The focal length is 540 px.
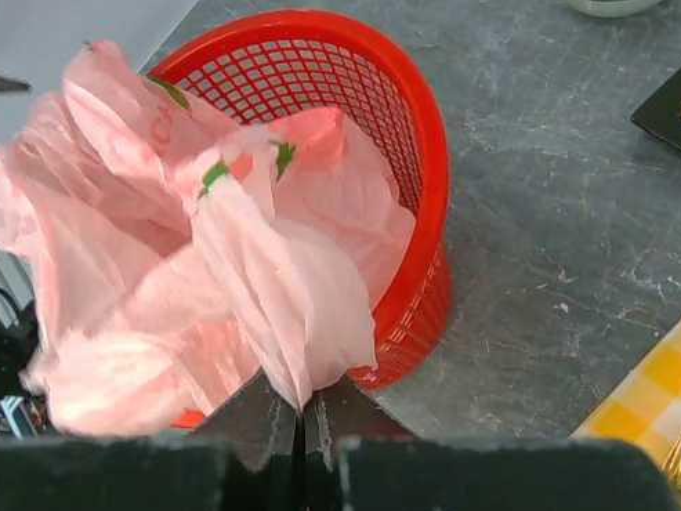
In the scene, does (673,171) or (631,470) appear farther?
(673,171)

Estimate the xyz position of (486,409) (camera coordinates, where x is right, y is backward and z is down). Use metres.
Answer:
(0.113, -0.423, 0.120)

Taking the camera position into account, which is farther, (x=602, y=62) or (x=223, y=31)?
(x=602, y=62)

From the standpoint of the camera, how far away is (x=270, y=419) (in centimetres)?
8.4

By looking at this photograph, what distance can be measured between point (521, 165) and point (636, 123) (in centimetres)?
9.0

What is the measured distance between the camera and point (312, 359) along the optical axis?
10.0 cm

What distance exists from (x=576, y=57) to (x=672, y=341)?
259 millimetres

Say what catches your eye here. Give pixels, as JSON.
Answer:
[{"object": "bin", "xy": [410, 140]}]

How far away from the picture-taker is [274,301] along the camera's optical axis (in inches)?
4.09

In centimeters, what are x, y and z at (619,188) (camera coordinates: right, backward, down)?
(22.1, -44.0, -5.3)

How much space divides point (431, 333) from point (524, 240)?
117 mm

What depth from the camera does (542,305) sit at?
43.3 cm

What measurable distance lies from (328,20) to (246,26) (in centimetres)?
5.8

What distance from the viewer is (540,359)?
0.420 metres

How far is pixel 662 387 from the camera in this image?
0.378 metres

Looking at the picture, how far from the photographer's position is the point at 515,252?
45.4cm

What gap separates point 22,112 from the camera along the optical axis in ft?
2.353

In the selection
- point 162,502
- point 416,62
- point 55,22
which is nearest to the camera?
point 162,502
